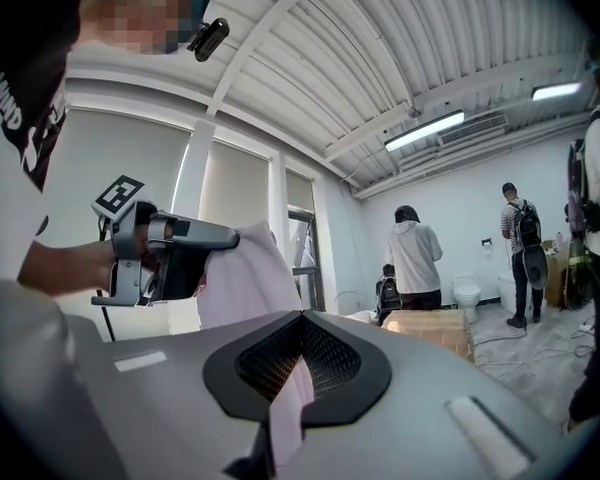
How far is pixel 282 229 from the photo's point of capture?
162.1cm

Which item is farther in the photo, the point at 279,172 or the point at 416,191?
the point at 416,191

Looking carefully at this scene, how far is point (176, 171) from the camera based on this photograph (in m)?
1.139

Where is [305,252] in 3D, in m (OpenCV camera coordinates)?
(0.086, 0.196, 2.368)

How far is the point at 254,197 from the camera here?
1.681 m

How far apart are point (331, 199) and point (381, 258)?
1633 mm

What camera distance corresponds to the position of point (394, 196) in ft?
9.231

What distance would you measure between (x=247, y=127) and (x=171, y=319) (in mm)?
2010

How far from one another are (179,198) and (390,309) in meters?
2.289

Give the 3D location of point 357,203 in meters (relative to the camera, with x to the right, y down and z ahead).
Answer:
(1.236, -0.781, 3.154)

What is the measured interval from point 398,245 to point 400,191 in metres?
2.251

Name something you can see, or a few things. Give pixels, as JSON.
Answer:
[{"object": "cloth", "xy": [246, 277]}]

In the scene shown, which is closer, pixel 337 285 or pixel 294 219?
pixel 337 285

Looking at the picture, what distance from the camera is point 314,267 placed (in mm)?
2264

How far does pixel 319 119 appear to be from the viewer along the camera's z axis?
66.36 inches

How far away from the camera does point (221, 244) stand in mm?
173

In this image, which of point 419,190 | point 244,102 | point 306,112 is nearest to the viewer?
point 244,102

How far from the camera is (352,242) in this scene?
2.610m
